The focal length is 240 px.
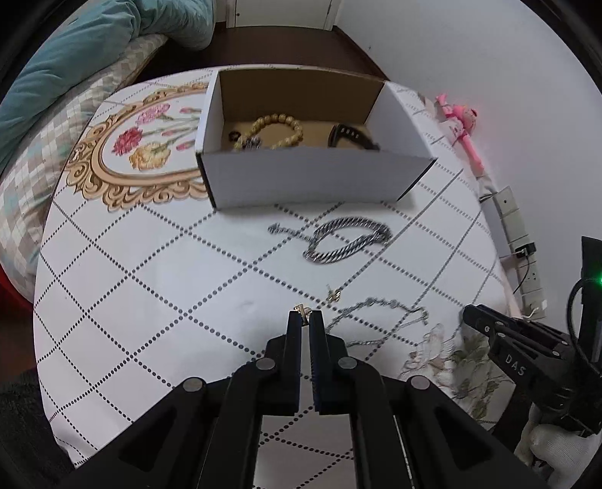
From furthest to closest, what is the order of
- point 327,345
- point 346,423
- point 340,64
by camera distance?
point 340,64, point 346,423, point 327,345

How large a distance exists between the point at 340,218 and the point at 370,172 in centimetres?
4.9

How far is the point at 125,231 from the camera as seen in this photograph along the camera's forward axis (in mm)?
167

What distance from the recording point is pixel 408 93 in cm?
32.4

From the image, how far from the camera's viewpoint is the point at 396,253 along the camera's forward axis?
200 millimetres

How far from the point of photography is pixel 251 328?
159mm

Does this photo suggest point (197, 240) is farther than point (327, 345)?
Yes

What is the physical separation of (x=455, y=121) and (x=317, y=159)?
77.4 centimetres

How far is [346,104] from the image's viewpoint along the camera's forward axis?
226 millimetres

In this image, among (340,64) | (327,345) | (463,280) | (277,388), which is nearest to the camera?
(277,388)

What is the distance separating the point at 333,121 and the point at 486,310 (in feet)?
0.85

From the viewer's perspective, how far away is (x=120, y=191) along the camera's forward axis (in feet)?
0.59

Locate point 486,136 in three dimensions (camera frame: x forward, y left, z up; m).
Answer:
(0.553, -0.631, 0.383)

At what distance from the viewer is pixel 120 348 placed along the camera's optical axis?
0.13 meters

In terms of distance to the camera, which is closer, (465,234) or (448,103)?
(465,234)

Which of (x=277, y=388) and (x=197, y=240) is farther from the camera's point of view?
(x=197, y=240)

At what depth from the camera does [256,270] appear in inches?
6.88

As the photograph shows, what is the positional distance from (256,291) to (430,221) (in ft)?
0.61

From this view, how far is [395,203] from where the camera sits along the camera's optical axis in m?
0.22

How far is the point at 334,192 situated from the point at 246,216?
7.6cm

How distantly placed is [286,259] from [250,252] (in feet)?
0.09

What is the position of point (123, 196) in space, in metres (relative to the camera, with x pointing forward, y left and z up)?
(0.178, 0.174, 0.050)

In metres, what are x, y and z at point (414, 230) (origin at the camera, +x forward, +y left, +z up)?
(0.212, -0.111, 0.015)
